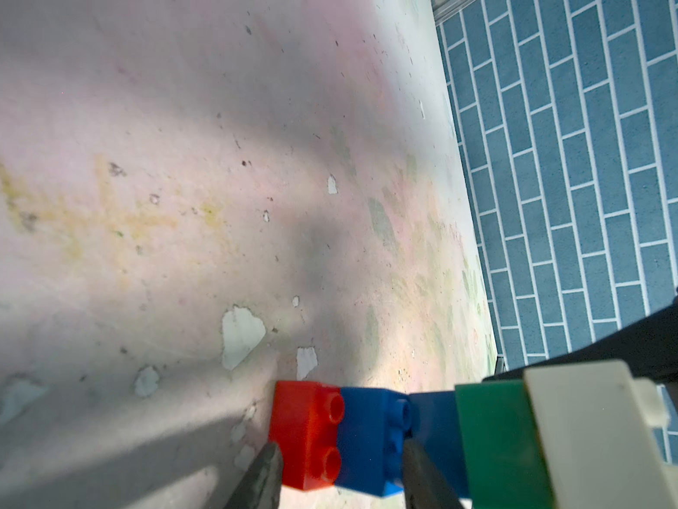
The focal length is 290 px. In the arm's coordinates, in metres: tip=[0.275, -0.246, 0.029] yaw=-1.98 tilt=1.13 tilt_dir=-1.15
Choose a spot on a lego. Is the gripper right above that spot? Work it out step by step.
Lego: at (496, 442)
Spot straight below the gripper: (341, 444)
Error right in the picture ≈ 0.008 m
Error up in the picture ≈ 0.004 m
Picture right, in the arm's axes = (cos(yaw), sin(yaw)) = (cos(-1.98), sin(-1.98)) = (-0.398, -0.917)
Picture up, in the arm's axes = (-sin(yaw), cos(yaw)) = (0.917, -0.398)
Move = error right · picture right + error up · picture up = 0.008 · (-0.398, -0.917) + 0.004 · (0.917, -0.398) = (0.000, -0.009) m
Goal = tip + move = (0.275, -0.246) + (0.000, -0.009) = (0.275, -0.255) m
Length of the move = √(0.000² + (-0.009)²) = 0.009 m
Lined up (within 0.02 m)? 0.009 < 0.02, so yes
